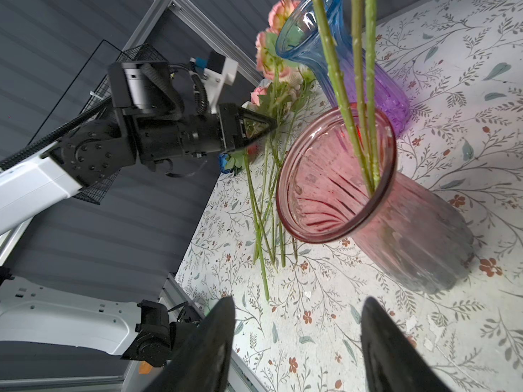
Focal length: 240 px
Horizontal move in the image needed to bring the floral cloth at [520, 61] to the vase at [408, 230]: left.
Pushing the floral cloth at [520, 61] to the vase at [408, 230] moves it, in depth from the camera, closer
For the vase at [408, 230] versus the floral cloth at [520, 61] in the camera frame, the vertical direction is down.
